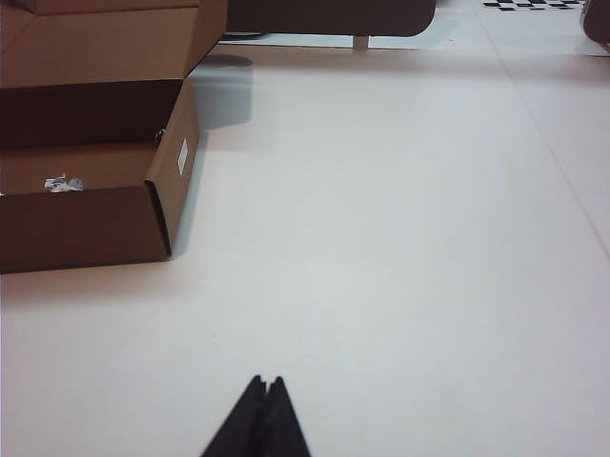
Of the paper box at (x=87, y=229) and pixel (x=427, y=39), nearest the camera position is the paper box at (x=87, y=229).
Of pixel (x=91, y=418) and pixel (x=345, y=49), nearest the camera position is pixel (x=91, y=418).
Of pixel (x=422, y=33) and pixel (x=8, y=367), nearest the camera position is pixel (x=8, y=367).
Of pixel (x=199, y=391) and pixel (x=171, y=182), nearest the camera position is pixel (x=199, y=391).
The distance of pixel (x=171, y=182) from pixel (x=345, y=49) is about 45.4 cm.
